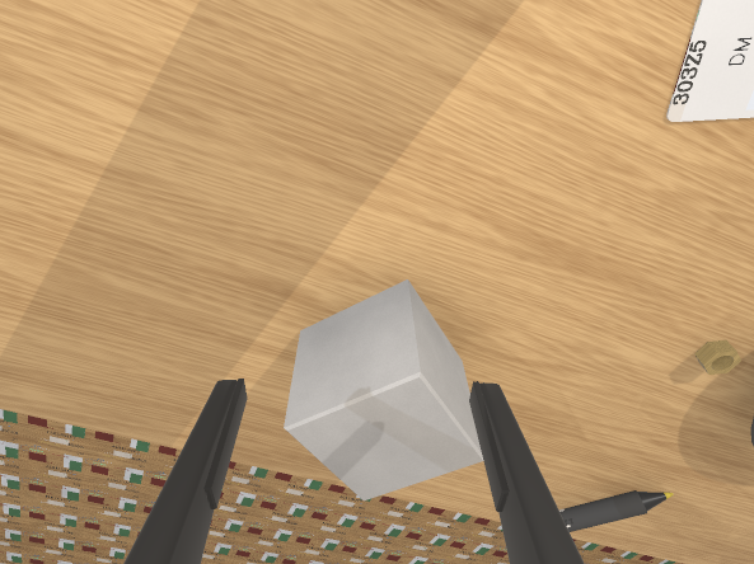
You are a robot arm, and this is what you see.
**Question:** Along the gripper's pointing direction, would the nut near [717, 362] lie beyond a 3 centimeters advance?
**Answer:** Yes

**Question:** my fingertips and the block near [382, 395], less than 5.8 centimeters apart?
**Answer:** Yes

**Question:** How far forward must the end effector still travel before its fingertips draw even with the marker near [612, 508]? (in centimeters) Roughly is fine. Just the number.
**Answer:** 8

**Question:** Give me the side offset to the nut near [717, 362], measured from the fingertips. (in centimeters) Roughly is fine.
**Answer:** right 19

